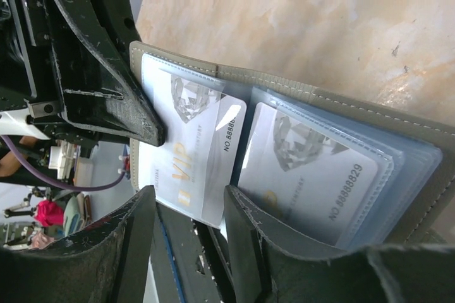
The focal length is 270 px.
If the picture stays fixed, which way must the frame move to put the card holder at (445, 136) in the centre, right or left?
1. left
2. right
2
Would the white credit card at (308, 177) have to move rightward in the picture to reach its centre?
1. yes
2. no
2
